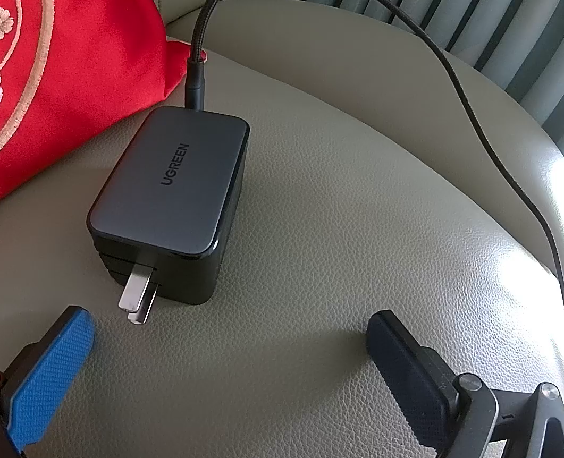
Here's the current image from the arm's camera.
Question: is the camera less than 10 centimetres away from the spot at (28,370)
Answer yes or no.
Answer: Yes.

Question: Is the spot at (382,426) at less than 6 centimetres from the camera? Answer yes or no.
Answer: No.

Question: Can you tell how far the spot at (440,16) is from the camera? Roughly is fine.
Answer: 55 centimetres.

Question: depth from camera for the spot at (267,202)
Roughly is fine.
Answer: 15 centimetres.

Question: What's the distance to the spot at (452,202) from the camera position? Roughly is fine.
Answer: 18 centimetres.

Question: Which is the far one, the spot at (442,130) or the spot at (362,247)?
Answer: The spot at (442,130).

